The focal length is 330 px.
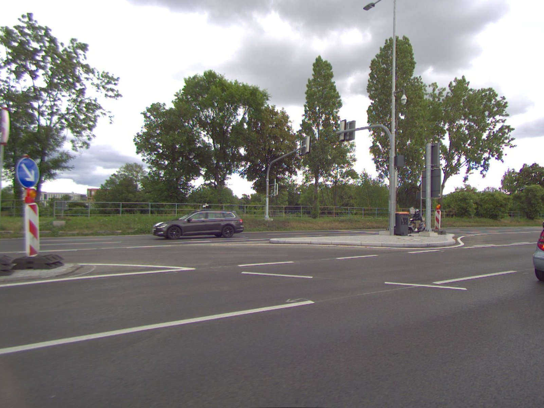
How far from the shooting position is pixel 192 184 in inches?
1308

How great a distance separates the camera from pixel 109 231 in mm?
22091

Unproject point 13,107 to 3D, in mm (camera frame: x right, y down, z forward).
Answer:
(-19864, -7172, 27202)

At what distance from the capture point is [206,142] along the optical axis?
102 feet

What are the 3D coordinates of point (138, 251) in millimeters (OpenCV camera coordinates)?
(-4270, 1465, 11081)

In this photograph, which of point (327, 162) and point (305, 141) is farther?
point (327, 162)

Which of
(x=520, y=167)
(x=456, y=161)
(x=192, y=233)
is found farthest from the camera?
(x=520, y=167)

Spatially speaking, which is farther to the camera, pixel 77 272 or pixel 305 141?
pixel 305 141

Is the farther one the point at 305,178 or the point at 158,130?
the point at 305,178

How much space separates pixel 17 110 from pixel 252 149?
1907 centimetres

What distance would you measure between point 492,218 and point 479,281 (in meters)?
44.7

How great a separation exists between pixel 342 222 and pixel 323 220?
2003mm

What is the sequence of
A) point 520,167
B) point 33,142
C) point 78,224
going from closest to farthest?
point 78,224, point 33,142, point 520,167

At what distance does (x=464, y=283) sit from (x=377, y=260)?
274cm

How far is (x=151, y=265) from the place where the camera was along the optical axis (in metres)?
8.21

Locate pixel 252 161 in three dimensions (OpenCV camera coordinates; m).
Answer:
(-2.18, -4.66, 38.17)

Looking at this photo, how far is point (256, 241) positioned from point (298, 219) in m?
16.3

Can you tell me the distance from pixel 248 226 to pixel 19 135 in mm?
19867

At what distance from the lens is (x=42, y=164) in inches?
1052

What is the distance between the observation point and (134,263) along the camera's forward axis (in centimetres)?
847

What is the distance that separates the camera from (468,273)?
7440 millimetres

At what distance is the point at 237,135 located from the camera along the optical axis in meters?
31.0

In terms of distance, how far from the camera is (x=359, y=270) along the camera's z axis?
777 centimetres
